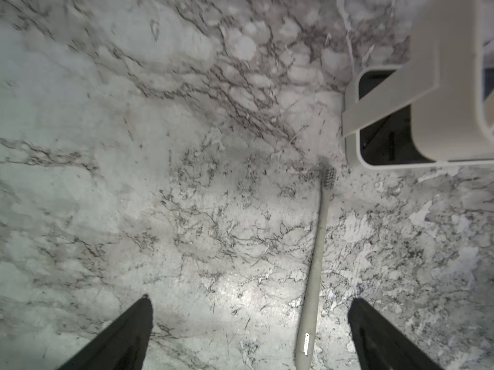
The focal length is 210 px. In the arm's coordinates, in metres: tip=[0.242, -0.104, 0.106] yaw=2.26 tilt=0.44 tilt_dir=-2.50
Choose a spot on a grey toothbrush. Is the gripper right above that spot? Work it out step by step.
Grey toothbrush: pixel (307, 325)
Spot straight below the gripper: (244, 245)
Error right in the image ≈ 0.057 m
Error up in the image ≈ -0.070 m
Image right, in the arm's axes = (cos(yaw), sin(yaw)) = (cos(2.26), sin(2.26)) = (-0.636, 0.772)
Image up, in the arm's axes = (-sin(yaw), cos(yaw)) = (-0.772, -0.636)
Move = error right × image right + error up × image up = 0.057 × (-0.636, 0.772) + (-0.070) × (-0.772, -0.636) = (0.018, 0.089) m
New position = tip + move = (0.242, -0.104) + (0.018, 0.089) = (0.260, -0.015) m
Distance to move = √(0.018² + 0.089²) = 0.091 m
Lined up (within 0.02 m)? 0.091 ≥ 0.02, so no
